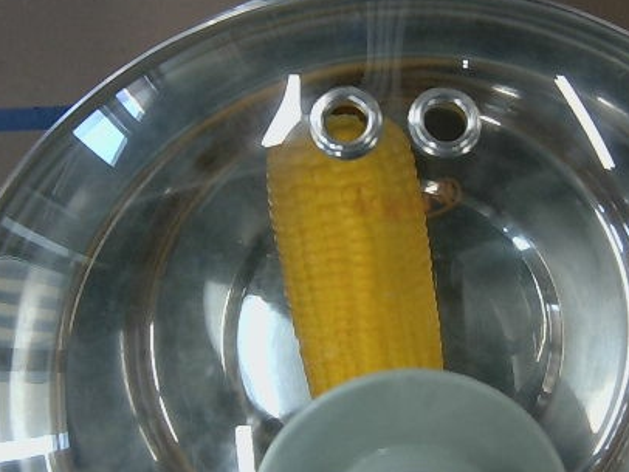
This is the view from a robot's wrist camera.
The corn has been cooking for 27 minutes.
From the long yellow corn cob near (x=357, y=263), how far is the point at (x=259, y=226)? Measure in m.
0.041
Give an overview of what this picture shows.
A yellow corn cob is seen through a large, clear, round cover with bright reflections on it. Two shiny silver rings sit near the top of the cob, and a rounded grey-green piece covers its lower end. A brown surface with a strip of blue is partly visible beyond the rim on the left.
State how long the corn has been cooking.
The corn has been cooking for 27 minutes.
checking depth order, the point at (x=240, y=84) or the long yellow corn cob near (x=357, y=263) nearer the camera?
point at (x=240, y=84)
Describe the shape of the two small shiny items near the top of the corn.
They are ring-shaped, each with a round hole in the middle.
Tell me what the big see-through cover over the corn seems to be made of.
It seems to be made of clear glass.
